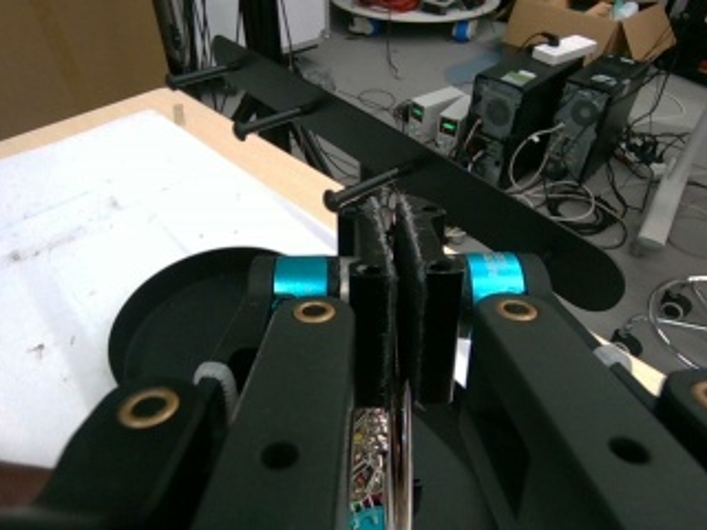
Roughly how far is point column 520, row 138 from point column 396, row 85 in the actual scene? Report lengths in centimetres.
85.3cm

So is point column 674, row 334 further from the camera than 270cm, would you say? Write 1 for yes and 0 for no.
0

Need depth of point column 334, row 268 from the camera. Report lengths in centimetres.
9.5cm

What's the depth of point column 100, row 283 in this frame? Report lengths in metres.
0.397m

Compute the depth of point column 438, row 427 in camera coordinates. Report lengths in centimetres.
30.2cm

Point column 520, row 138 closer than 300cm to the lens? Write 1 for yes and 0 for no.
1

